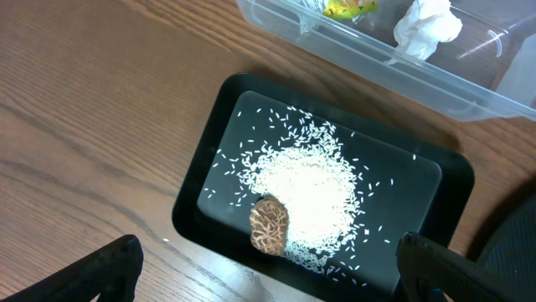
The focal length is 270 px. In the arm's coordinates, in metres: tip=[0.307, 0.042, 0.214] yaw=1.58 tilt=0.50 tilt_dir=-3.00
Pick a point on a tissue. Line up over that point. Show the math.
Tissue: at (429, 26)
Where the gripper would land: (282, 189)
Gap right in the picture: about 0.150 m
Gap up in the picture: about 0.170 m
Picture right, in the arm's axes = (cos(yaw), sin(yaw)) = (cos(1.58), sin(1.58)) = (-0.009, 1.000)
Picture up, in the arm's axes = (-sin(yaw), cos(yaw)) = (-1.000, -0.009)
Move = gap right * picture right + gap up * picture up = 0.150 * (-0.009, 1.000) + 0.170 * (-1.000, -0.009) = (-0.171, 0.148) m
New position = tip + move = (0.307, 0.042) + (-0.171, 0.148) = (0.136, 0.190) m
Length of the move = sqrt((-0.171)^2 + 0.148^2) = 0.226 m
Already lined up (within 0.02 m)? 0.226 >= 0.02, so no
